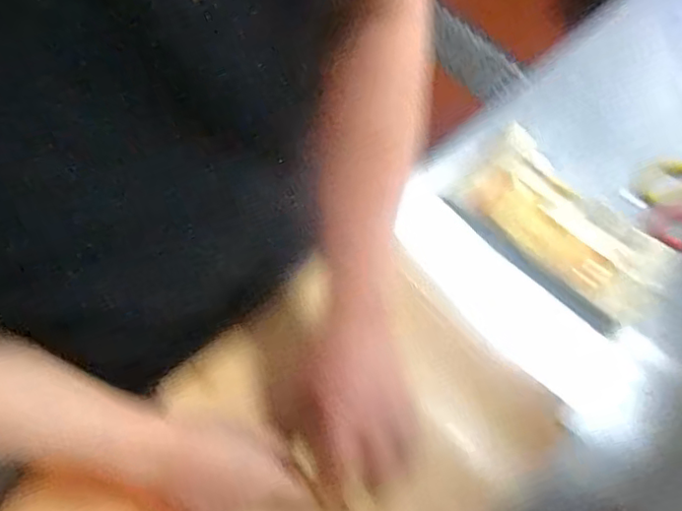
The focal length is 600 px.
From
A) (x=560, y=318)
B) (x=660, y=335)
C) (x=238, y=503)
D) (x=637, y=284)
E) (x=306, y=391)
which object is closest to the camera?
(x=238, y=503)

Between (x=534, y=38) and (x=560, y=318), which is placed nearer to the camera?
(x=560, y=318)

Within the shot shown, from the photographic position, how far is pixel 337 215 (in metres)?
0.499

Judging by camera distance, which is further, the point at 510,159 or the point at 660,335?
the point at 660,335

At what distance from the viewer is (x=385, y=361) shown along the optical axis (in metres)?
0.529

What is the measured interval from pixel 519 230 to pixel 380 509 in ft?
1.090

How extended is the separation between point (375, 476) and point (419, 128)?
0.292 meters

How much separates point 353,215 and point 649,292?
340 mm

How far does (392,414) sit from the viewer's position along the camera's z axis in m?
0.523

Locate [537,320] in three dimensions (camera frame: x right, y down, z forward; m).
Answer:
(0.397, 0.132, 1.221)

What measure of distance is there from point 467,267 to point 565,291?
0.570 metres

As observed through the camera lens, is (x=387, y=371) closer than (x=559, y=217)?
Yes

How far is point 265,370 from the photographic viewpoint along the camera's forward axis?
1.997 ft

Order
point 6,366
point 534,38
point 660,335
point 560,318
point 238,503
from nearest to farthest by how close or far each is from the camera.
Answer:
point 6,366
point 238,503
point 660,335
point 560,318
point 534,38

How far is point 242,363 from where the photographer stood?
619 millimetres

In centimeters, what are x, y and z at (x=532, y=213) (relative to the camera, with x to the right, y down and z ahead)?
(21.0, -4.6, 66.9)

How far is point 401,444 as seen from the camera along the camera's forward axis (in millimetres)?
517

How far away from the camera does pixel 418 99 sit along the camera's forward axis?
461mm

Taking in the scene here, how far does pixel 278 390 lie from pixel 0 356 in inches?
9.91

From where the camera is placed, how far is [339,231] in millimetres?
501

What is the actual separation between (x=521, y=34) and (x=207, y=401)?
73.21 inches

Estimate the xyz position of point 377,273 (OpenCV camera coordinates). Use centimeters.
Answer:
(3.1, 1.5, 51.3)

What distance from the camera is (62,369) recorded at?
1.540 feet
